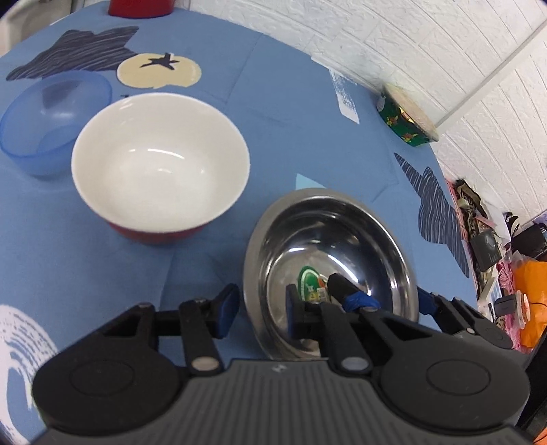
[request] Range to the surface at (139, 248)?
[reply] About 150 mm
[request] What's the range from the camera to the surface at (370, 231)?
[reply] About 192 mm
[request] The surface at (317, 189) and the surface at (172, 239): which one is nearer to the camera?
[reply] The surface at (172, 239)
[request] Which is further off, the surface at (501, 227) or the surface at (321, 89)?
[reply] The surface at (501, 227)
[request] Estimate how far from the lens the surface at (358, 172) is.
[reply] About 305 mm
